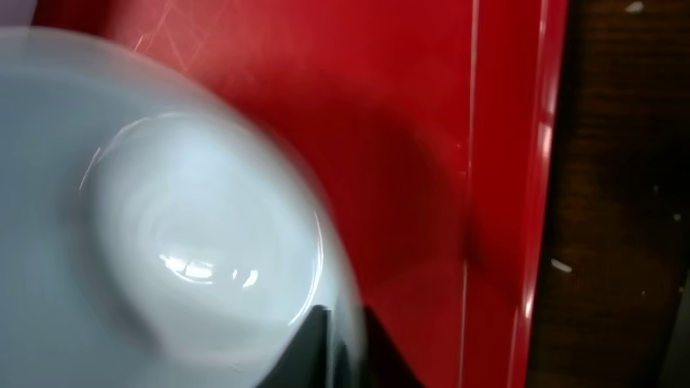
Judging from the image, how far is the spot at pixel (368, 226) from the spot at pixel (497, 315)? Use cm. -> Somewhere around 5.2 cm.
the depth at the spot at pixel (497, 315)? Use cm. -> The depth is 11.5 cm.
How far is the spot at pixel (264, 290) to the spot at pixel (319, 172)? Use cm. -> Approximately 4.5 cm.
What's the distance between the spot at pixel (397, 308) and the spot at pixel (32, 75)? Use cm. -> Approximately 13.3 cm.
I'd like the distance from the camera to the spot at pixel (319, 172). Use cm. -> That's 11.0 cm.
Distance of the spot at pixel (397, 308) from camera < 7 cm? -> no
